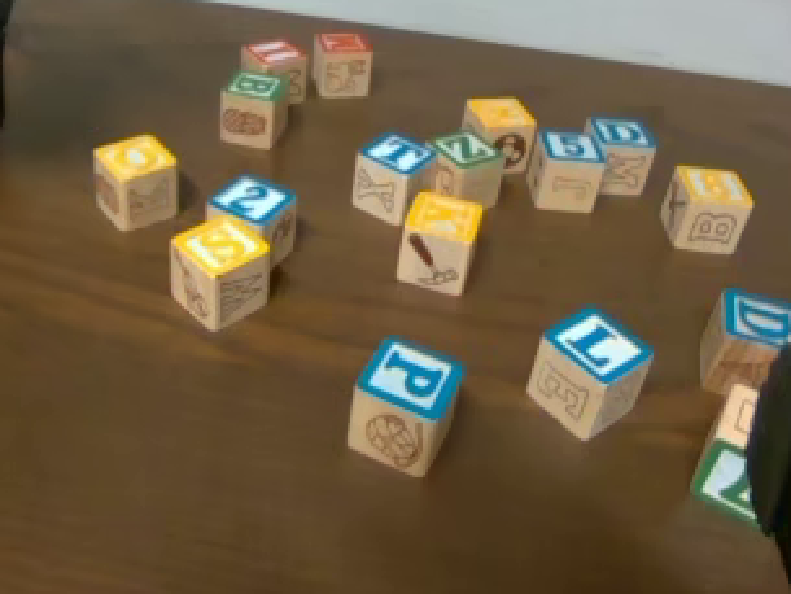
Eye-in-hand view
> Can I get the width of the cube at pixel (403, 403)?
Edge to edge, the cube at pixel (403, 403) spans 3.3 centimeters.
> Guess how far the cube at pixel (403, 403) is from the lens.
Seen from the camera, the cube at pixel (403, 403) lies at a depth of 27.9 centimeters.
